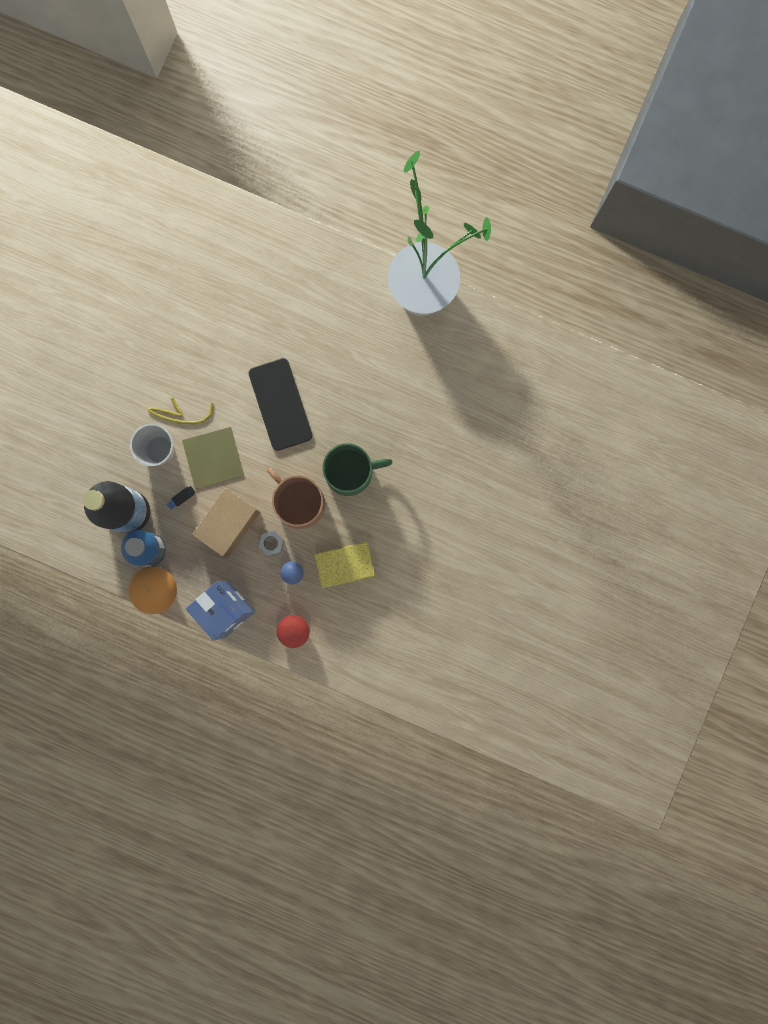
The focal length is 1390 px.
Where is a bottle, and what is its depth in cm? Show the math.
Position in the image: (116, 507)
Edge pixels: (110, 529), (121, 485)
Apparent size = sqrt((121 - 110)**2 + (529 - 485)**2) = 45 px
Physical size ~ 7.4 cm
Depth = focal length * physical size / apparent size = 1390 * 7.4 / 45 = 228.6 cm
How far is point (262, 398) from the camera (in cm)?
243.2
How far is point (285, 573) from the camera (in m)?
2.38
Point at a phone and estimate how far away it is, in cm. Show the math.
Position in the image: (280, 404)
Edge pixels: (266, 363), (293, 445)
Apparent size = sqrt((293 - 266)**2 + (445 - 363)**2) = 86 px
Physical size ~ 15.3 cm
Depth = focal length * physical size / apparent size = 1390 * 15.3 / 86 = 247.3 cm
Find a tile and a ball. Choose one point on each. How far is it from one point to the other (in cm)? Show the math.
Tile: at (213, 457), depth ~ 243.1 cm
Ball: at (293, 631), depth ~ 236.0 cm
Gap across the image ~ 33.0 cm
Depth gap = 243.1 - 236.0 = 7.1 cm
Total distance = sqrt(gap across the image**2 + depth gap**2) = sqrt(33.0**2 + 7.1**2) = 33.8 cm
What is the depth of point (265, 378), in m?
2.43
